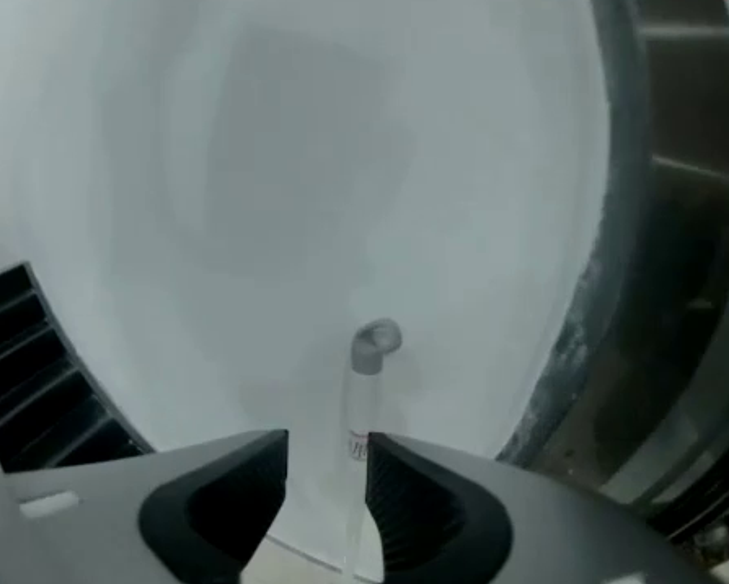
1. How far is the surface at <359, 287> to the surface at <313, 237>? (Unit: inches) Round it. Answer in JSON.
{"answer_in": 2}
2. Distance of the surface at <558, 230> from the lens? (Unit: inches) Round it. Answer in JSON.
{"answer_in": 4}
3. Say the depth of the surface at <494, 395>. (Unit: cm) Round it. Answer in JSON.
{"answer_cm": 16}
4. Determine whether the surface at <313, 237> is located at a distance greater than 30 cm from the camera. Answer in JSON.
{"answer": false}
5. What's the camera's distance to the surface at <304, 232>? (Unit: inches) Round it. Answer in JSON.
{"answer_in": 6}
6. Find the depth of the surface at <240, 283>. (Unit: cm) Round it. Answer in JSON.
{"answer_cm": 18}
